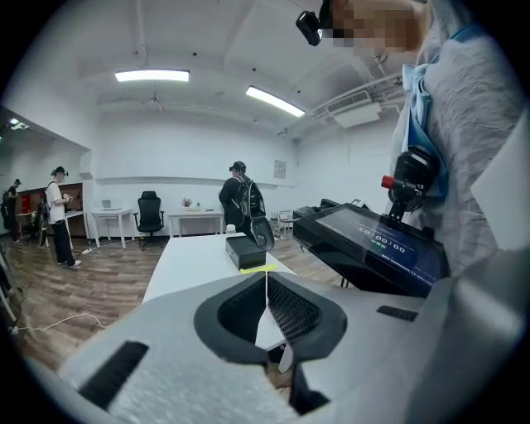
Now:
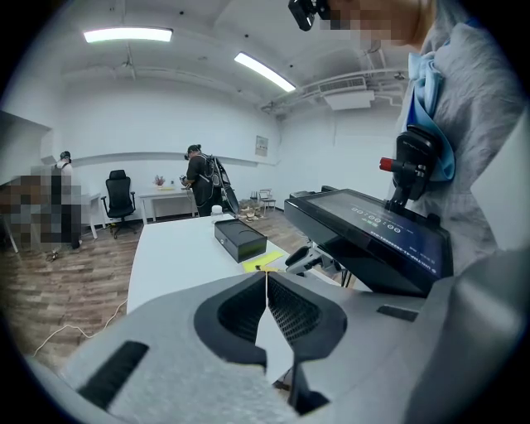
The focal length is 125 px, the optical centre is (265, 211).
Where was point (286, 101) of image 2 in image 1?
[299, 125]
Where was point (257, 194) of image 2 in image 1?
[277, 215]
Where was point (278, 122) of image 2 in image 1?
[294, 145]
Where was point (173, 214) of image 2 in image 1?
[198, 233]
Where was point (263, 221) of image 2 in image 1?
[283, 242]
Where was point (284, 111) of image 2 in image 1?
[298, 135]
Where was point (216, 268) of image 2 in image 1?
[220, 273]
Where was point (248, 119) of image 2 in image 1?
[266, 145]
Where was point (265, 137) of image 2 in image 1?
[283, 160]
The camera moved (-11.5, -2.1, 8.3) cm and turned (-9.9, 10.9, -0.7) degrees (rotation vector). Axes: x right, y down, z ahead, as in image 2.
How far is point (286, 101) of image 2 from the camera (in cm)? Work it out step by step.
Same point in image 1: (299, 125)
Lens distortion: too large to triangulate
Estimated depth ≈ 248.5 cm
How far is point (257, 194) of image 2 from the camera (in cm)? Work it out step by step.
Same point in image 1: (277, 215)
Lens distortion: small
Corrected for the turn = (277, 215) rotated by (9.9, -10.9, 0.7) degrees = (253, 193)
Shift in x = 253 − 257 = -4 px, too small to triangulate
Estimated depth ≈ 378.5 cm
